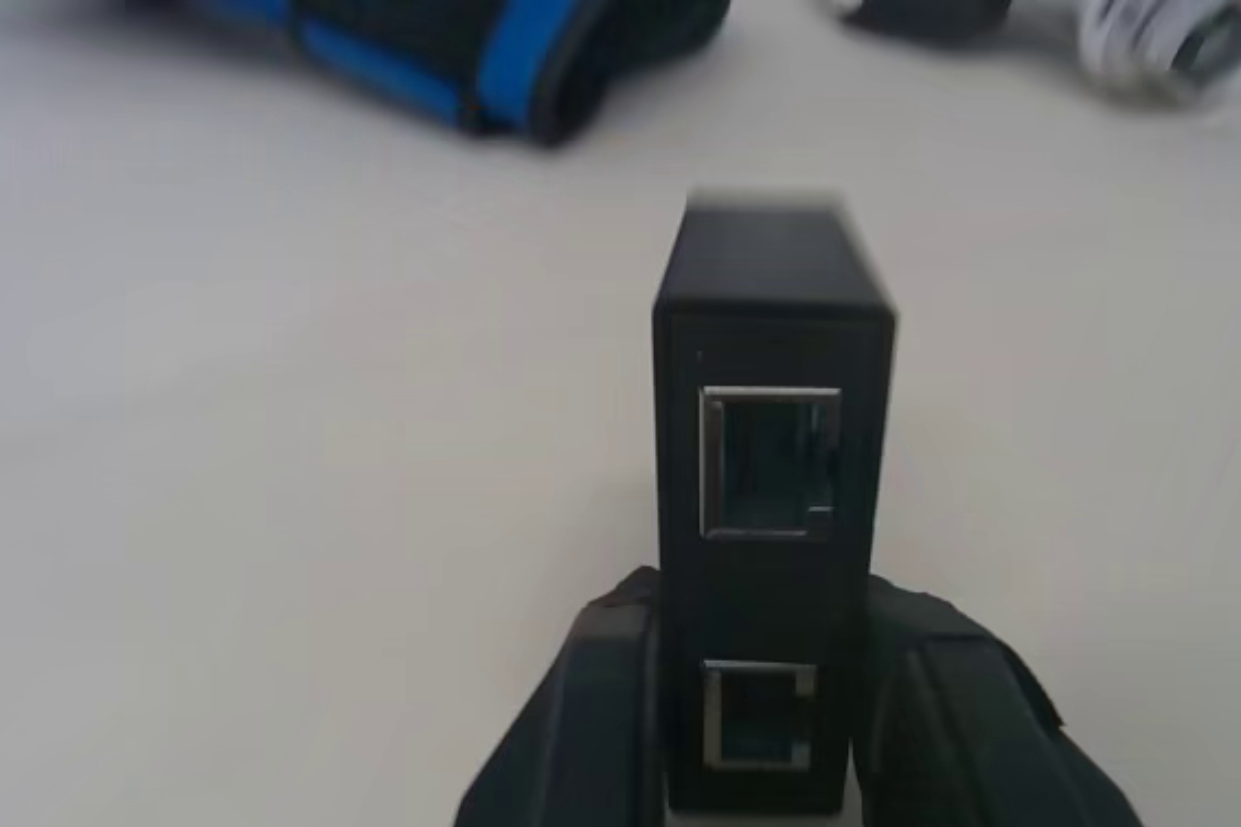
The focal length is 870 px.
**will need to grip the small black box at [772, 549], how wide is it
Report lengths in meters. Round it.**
0.02

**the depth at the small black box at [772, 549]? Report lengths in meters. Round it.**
0.08

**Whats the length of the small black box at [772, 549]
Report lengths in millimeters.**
69

